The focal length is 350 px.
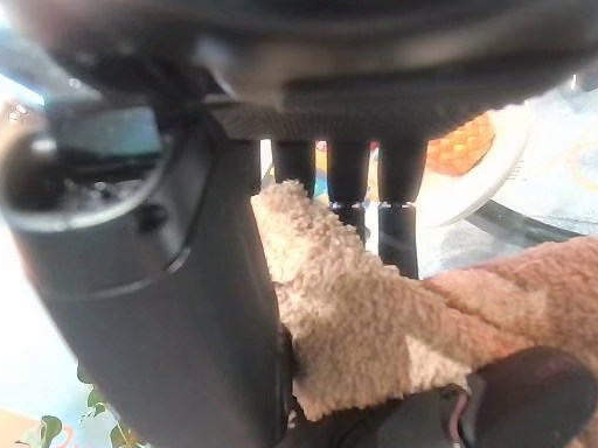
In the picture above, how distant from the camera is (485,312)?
9.1cm

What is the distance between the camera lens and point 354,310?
8.6cm

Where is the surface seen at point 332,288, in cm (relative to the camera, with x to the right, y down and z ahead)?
(0.9, 1.7, 9.0)

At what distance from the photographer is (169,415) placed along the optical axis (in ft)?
0.21

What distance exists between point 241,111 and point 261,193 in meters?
0.06

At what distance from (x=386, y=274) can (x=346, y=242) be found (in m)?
0.01

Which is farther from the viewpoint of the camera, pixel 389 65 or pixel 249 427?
pixel 249 427

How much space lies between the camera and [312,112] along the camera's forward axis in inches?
2.42

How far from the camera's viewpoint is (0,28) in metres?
0.05

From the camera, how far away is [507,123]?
362 millimetres

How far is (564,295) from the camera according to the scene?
9.2 centimetres

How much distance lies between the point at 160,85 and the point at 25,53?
0.02m

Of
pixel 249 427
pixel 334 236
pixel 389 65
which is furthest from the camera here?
pixel 334 236

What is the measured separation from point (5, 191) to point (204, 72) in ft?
0.10

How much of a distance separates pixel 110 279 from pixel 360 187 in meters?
0.10

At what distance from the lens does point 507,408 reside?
87 millimetres

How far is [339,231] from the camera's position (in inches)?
4.07

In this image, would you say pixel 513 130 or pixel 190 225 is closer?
pixel 190 225

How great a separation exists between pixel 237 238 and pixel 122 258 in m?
0.02

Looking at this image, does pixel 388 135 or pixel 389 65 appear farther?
pixel 388 135

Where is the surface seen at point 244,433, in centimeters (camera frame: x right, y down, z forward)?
(-1.1, 4.2, 7.1)

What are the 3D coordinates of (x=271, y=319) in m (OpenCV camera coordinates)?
(-0.006, 0.020, 0.072)

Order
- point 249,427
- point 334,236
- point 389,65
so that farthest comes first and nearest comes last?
point 334,236, point 249,427, point 389,65
